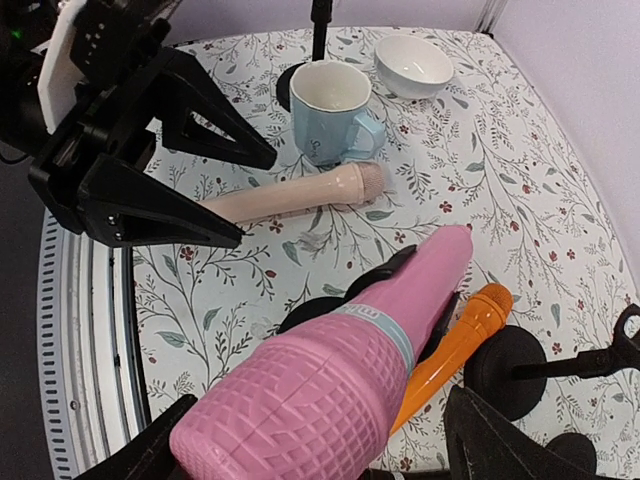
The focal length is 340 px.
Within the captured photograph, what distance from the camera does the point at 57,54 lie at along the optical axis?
0.268 ft

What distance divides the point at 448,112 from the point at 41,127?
505mm

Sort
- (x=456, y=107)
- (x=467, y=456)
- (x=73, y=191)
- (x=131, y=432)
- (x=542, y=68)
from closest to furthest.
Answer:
(x=467, y=456)
(x=73, y=191)
(x=131, y=432)
(x=456, y=107)
(x=542, y=68)

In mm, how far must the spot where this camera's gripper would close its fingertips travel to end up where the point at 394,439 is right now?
262

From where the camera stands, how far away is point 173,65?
0.15 m

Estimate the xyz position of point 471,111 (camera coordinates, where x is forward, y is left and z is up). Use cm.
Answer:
(48.4, -24.0, 20.2)

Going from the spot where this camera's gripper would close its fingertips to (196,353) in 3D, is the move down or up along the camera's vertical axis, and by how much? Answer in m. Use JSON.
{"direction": "down", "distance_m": 0.064}

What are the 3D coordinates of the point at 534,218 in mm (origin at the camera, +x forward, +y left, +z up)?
(416, -300, 27)

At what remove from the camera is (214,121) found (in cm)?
17.0

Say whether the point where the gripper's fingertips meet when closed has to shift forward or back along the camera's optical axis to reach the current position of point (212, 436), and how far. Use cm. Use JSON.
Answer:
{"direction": "back", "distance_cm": 3.5}

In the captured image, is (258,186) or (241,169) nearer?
(258,186)

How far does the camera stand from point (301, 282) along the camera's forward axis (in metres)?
0.35

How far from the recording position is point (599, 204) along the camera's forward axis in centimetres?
44.4

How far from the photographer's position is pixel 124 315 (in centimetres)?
31.9

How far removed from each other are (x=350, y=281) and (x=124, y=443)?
0.30 m

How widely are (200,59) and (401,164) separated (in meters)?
0.36

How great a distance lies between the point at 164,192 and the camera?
0.448ft

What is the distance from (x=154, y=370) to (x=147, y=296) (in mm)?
79

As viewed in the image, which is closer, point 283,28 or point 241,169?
point 241,169

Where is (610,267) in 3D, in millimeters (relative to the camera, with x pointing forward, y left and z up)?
(398, -452, -47)

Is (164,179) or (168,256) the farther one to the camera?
(164,179)

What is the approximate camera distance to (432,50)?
0.45 metres

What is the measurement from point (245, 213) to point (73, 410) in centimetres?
29.6

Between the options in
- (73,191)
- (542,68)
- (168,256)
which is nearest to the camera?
(73,191)

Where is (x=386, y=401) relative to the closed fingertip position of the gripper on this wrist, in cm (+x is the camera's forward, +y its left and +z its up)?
(-1.4, -1.5, 1.1)

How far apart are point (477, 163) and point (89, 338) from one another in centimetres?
53.9

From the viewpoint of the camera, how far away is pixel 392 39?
0.45m
